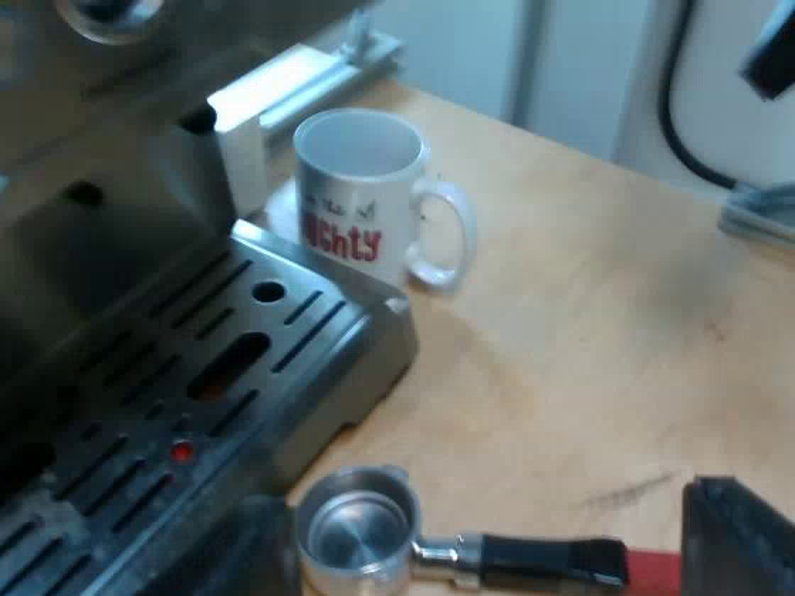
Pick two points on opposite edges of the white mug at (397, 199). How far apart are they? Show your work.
Actual span ≈ 10.4 cm
Edges: (297, 199), (464, 199)
Span in pixels = 464 − 297 = 167 px
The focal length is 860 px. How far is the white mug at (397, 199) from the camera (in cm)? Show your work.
Depth = focal length × actual span / span in pixels = 860 × 10.4 / 167 = 53.6 cm
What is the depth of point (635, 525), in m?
0.465
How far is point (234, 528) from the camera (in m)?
0.104
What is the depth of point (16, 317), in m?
0.404
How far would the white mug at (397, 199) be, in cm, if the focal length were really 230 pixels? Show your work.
Depth = focal length × actual span / span in pixels = 230 × 10.4 / 167 = 14.3 cm
